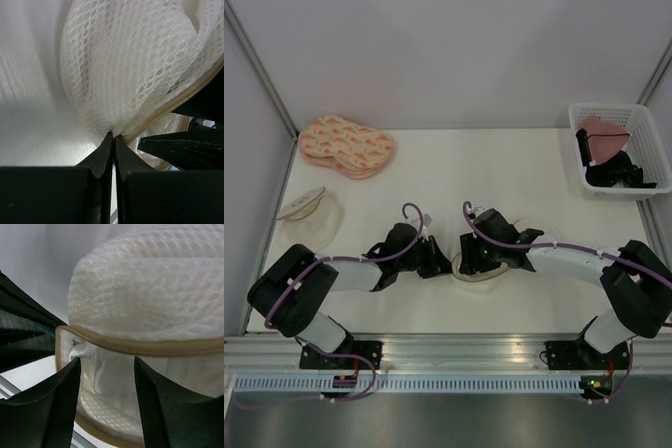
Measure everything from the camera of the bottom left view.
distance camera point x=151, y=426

Roughly 0.090 m.

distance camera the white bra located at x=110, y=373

Roughly 0.153 m.

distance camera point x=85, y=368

Roughly 0.154 m.

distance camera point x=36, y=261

Roughly 0.185 m.

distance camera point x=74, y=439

Roughly 0.256 m.

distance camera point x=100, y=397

Roughly 0.150 m.

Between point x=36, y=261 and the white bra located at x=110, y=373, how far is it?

Roughly 0.136 m.

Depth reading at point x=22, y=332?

Roughly 0.130 m.

